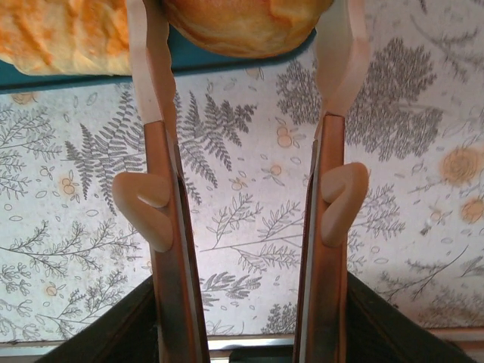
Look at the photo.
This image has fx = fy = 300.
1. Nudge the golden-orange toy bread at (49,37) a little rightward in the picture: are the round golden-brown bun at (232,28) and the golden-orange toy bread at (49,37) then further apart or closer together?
Closer together.
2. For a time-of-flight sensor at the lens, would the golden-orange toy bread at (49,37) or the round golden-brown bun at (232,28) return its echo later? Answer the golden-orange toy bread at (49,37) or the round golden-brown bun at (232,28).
The golden-orange toy bread.
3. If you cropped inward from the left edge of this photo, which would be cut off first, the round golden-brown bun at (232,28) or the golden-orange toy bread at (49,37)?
The golden-orange toy bread.
